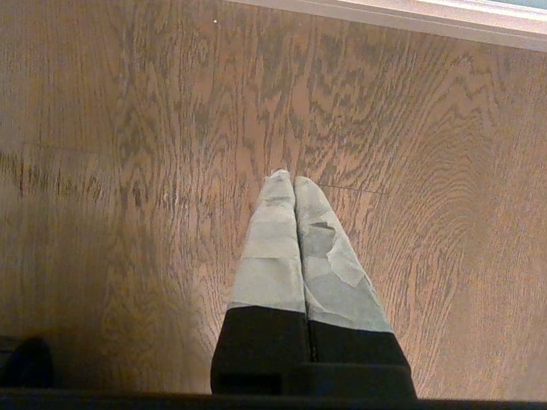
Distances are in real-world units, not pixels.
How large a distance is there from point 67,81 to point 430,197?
1.795 ft

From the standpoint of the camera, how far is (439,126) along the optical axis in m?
0.54

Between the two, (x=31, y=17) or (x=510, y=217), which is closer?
(x=31, y=17)

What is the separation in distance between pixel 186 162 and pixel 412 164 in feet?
1.08

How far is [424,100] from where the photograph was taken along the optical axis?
0.53 metres

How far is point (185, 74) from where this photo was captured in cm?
49.8

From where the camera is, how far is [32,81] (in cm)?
48.6

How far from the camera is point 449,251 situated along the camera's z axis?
22.78 inches

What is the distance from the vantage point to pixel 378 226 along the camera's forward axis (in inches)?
22.06

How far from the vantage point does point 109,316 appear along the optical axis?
0.56 metres

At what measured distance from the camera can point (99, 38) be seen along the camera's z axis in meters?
0.48

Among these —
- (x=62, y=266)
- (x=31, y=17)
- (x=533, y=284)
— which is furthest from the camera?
(x=533, y=284)

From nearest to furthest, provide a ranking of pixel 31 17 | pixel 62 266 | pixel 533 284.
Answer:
pixel 31 17, pixel 62 266, pixel 533 284

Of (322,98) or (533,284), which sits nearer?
(322,98)

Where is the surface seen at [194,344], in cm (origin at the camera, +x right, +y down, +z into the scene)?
(-12.6, 22.3, 57.5)

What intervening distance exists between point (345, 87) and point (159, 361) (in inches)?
19.99

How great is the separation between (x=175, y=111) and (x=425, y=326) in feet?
1.68

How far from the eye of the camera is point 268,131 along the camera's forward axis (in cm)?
52.0

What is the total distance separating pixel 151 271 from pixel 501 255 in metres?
0.55

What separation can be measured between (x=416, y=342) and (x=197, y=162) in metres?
0.46

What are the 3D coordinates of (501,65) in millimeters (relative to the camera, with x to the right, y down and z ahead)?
(322, -198, 527)

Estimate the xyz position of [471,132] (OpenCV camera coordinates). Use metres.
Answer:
(0.288, -0.106, 0.543)
